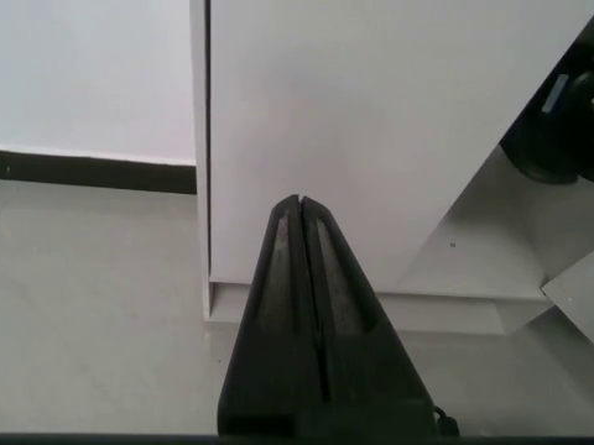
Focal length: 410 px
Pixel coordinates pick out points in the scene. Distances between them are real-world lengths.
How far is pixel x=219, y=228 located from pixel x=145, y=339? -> 23.4 cm
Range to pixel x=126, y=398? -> 46.3 cm
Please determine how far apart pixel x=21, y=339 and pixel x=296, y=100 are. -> 46.3 cm
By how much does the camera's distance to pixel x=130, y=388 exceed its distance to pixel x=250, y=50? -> 22.5 cm
